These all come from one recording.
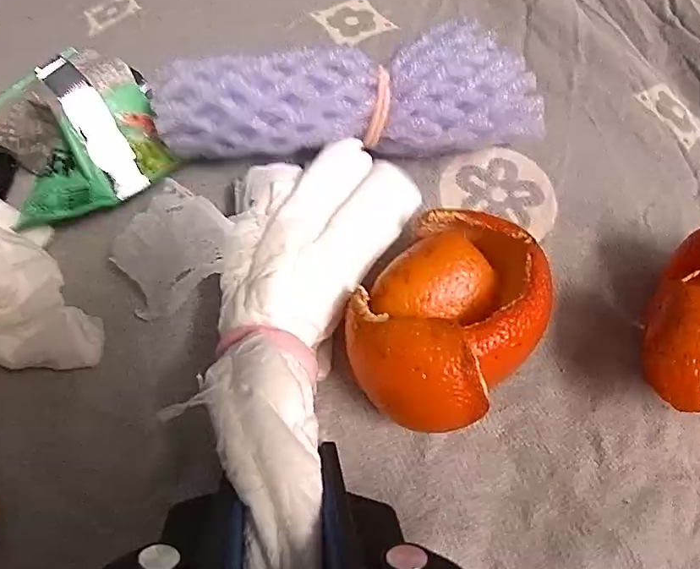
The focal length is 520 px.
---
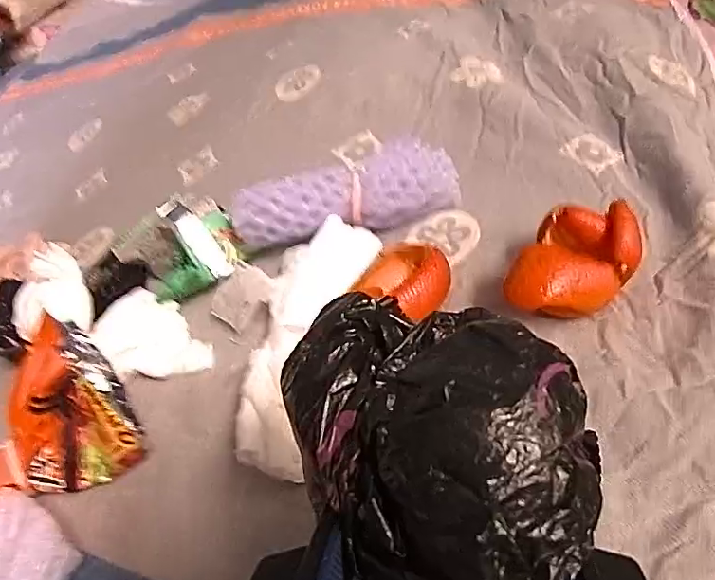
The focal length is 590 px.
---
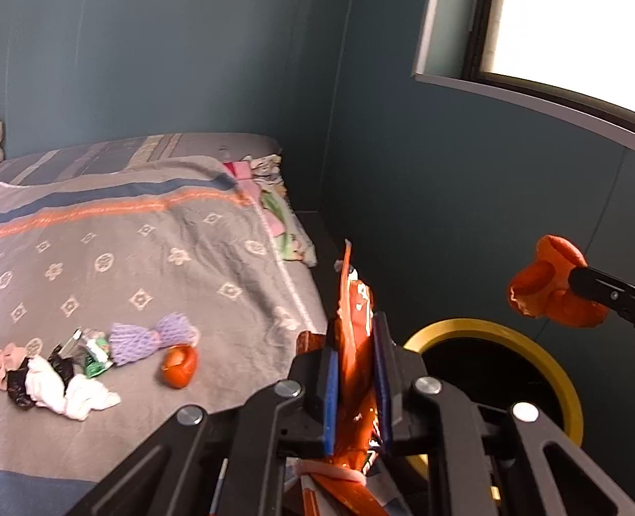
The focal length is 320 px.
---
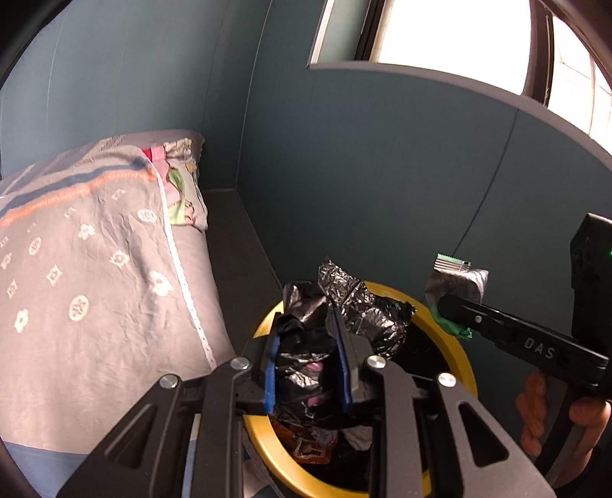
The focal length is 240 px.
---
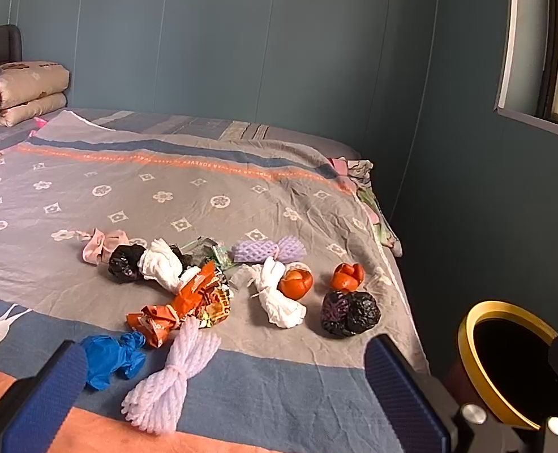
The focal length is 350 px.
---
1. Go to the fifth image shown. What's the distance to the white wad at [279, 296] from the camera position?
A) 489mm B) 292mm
A)
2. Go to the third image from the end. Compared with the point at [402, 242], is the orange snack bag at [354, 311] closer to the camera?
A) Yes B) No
A)
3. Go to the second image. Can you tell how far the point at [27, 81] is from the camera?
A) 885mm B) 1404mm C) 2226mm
A)
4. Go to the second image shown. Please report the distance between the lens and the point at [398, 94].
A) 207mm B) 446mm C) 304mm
B)
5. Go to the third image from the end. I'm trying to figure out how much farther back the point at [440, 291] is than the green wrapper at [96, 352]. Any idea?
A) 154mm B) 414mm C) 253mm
B)
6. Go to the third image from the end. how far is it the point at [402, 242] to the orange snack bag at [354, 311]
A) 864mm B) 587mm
A)
